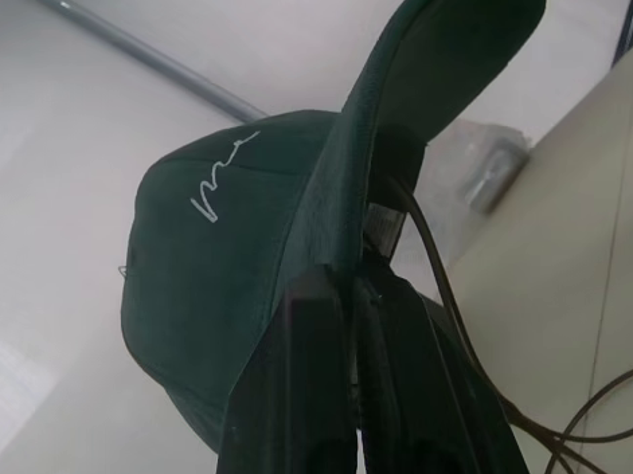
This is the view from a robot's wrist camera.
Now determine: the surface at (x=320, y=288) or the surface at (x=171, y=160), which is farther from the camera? I think the surface at (x=171, y=160).
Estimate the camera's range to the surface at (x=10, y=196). Looks like 0.777 m.
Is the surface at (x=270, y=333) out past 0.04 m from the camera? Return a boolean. true
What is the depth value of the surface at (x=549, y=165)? That's 0.710 m.
